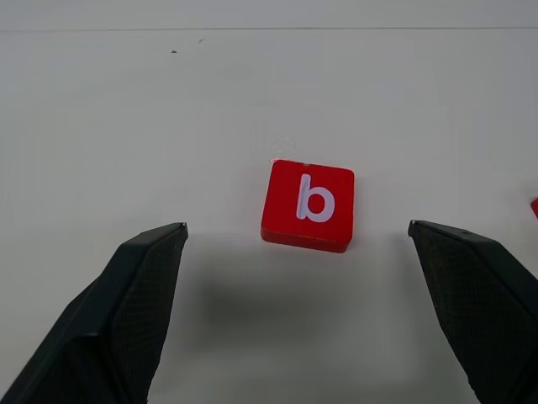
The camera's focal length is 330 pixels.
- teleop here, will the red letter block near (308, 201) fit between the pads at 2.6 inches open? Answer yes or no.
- yes
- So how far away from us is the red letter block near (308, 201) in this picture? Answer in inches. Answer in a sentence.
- The distance from the camera to the red letter block near (308, 201) comes out to 4.7 inches.
